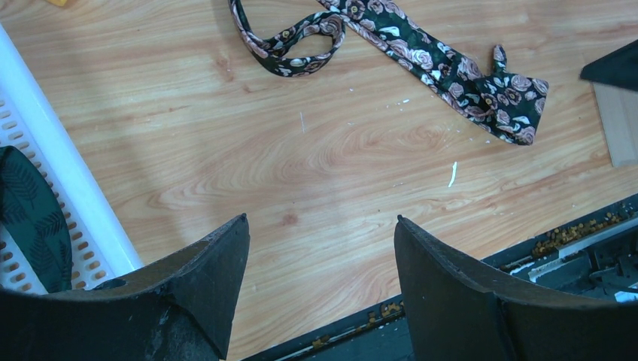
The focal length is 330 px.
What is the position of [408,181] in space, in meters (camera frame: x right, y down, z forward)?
(0.098, -0.002, 0.379)

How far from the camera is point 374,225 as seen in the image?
14.24 inches

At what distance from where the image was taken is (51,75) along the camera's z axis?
0.286 metres

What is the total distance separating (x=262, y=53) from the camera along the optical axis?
320 millimetres

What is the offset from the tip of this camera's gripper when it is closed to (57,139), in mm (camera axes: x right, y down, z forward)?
(-154, -43, 37)

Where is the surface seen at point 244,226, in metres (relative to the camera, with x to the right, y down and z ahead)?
(-0.033, 0.018, 0.136)

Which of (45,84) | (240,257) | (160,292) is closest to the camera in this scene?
(160,292)

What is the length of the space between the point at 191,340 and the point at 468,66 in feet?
1.418

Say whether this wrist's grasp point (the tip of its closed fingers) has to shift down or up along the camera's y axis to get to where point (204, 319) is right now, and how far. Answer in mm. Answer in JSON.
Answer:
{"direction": "down", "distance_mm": 21}

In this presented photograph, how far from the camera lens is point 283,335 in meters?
0.322

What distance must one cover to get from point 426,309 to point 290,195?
247mm

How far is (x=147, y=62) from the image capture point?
1.019 ft

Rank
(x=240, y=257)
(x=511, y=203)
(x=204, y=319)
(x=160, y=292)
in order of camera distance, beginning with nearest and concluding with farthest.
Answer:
(x=160, y=292)
(x=204, y=319)
(x=240, y=257)
(x=511, y=203)

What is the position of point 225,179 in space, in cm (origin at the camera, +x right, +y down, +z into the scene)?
(-9.8, -0.4, 32.1)

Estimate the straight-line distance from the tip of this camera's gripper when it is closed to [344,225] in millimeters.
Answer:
205

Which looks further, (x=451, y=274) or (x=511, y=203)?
(x=511, y=203)

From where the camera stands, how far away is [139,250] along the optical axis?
0.961 feet

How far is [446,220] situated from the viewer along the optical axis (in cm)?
38.9

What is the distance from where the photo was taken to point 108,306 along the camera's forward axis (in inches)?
1.95

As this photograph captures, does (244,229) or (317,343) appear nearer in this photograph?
(244,229)

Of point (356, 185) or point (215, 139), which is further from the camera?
point (356, 185)

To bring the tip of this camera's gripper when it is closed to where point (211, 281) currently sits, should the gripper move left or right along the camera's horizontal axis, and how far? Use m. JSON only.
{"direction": "left", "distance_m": 0.032}

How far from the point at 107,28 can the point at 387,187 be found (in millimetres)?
322

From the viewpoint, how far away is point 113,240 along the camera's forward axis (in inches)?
7.51

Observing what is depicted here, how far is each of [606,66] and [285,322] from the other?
1.233 ft

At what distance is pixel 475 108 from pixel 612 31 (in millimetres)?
323

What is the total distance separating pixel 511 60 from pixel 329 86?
0.274m
